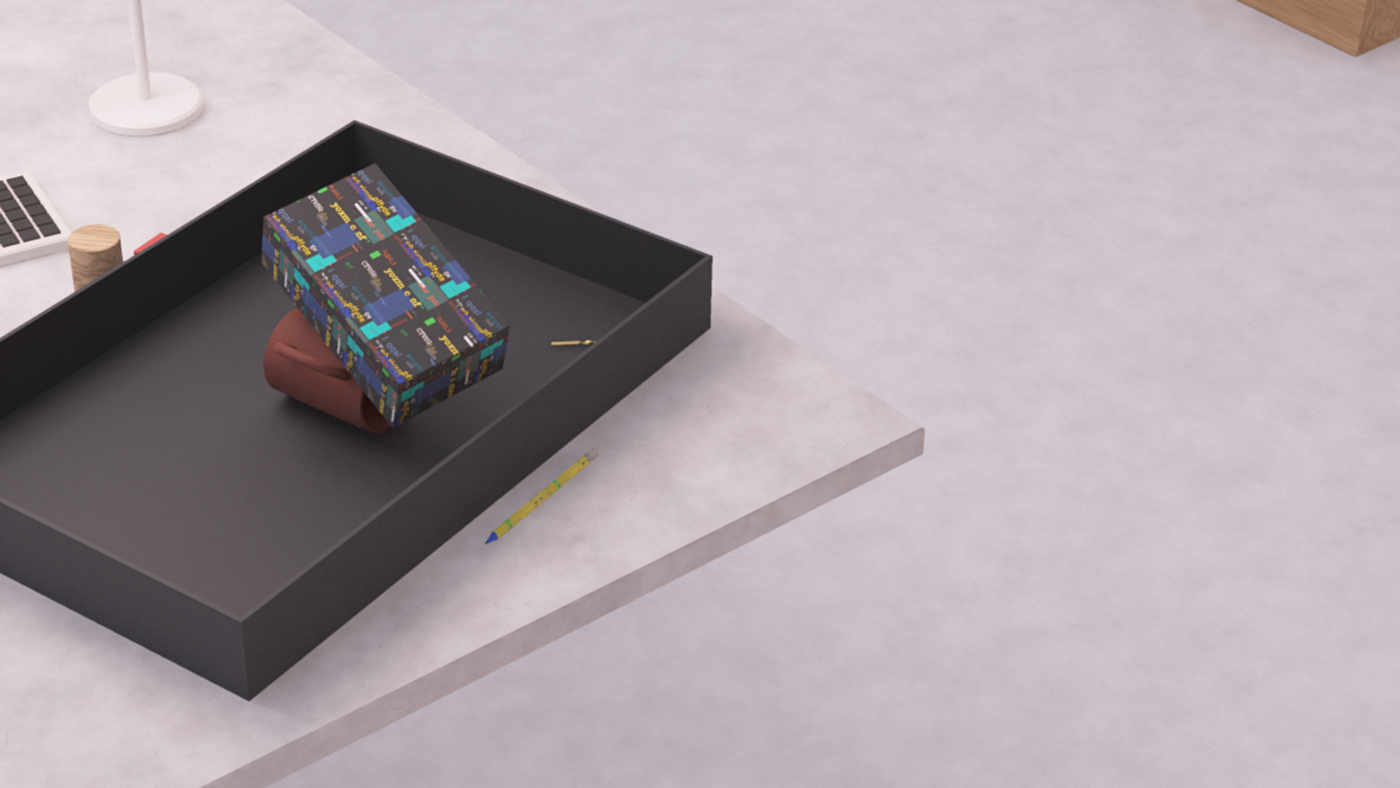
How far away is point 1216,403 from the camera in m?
3.417

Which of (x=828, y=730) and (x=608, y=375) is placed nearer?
(x=608, y=375)

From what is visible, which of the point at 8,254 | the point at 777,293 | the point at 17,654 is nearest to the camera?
the point at 17,654

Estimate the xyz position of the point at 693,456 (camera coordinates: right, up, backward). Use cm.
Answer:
(-0.5, -5.1, -221.3)

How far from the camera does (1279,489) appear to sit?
3.272 metres

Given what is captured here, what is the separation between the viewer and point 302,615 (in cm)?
197.8

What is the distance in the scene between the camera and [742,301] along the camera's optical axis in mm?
3585

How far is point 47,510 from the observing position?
2.131m

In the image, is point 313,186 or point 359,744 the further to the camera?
point 359,744

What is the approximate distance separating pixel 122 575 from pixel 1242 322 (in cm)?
197.3

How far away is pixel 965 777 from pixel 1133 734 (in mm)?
200

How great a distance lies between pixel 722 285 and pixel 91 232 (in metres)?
1.417

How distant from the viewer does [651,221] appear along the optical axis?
12.287 ft

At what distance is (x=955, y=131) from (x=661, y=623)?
120.4cm

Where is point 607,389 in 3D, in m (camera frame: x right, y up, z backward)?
(-0.077, 0.004, -2.249)

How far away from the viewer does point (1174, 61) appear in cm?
416.2

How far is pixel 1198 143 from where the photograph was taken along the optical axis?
3.956 metres

